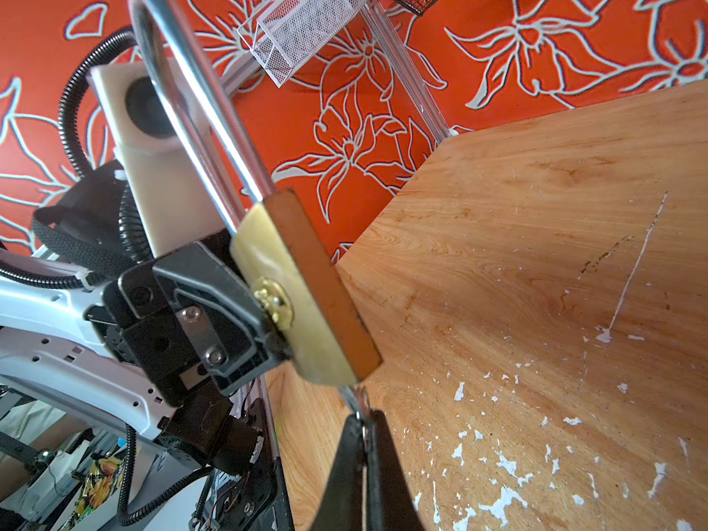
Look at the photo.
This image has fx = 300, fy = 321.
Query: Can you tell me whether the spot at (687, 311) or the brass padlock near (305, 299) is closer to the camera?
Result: In the comparison between the spot at (687, 311) and the brass padlock near (305, 299), the closer to the camera is the brass padlock near (305, 299).
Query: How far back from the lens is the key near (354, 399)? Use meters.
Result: From where the picture was taken, the key near (354, 399) is about 0.095 m away.
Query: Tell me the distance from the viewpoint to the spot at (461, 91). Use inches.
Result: The depth of the spot at (461, 91) is 27.0 in.
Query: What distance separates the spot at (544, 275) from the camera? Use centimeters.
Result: The spot at (544, 275) lies at roughly 33.2 cm from the camera.
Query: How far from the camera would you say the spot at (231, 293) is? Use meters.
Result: The spot at (231, 293) sits 0.100 m from the camera.
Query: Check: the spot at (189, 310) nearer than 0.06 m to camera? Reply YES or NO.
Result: NO.
